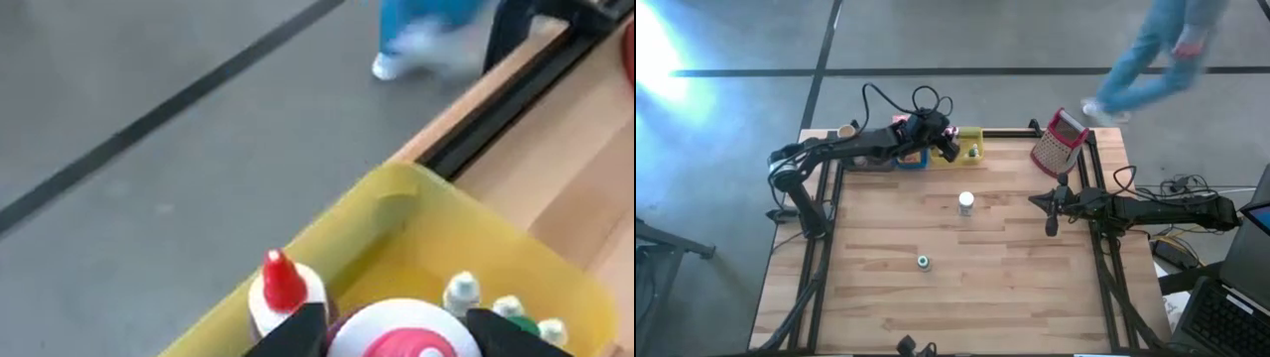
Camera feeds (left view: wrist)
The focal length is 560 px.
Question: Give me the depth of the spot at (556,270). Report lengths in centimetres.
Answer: Looks like 23.3 centimetres.

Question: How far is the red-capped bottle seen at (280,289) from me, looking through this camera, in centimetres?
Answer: Somewhere near 18.5 centimetres.

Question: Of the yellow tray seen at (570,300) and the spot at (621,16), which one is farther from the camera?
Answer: The spot at (621,16) is the more distant one.

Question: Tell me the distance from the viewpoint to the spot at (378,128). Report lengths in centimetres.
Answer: The spot at (378,128) sits about 154.6 centimetres away.

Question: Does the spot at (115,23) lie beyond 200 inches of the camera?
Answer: no

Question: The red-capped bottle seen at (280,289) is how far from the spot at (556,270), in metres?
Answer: Somewhere around 0.124 metres.

